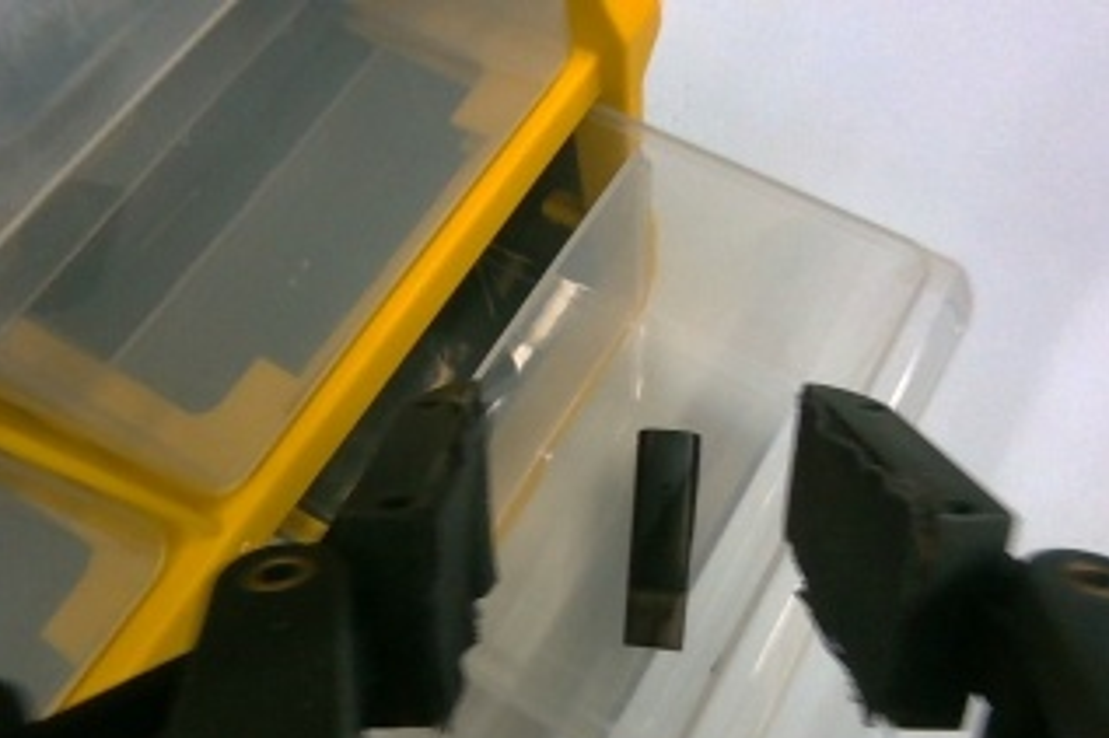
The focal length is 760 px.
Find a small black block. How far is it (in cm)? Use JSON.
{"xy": [662, 540], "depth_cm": 20.6}
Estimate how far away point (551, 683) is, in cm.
22.7
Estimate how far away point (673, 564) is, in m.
0.20
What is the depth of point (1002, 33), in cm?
29.7
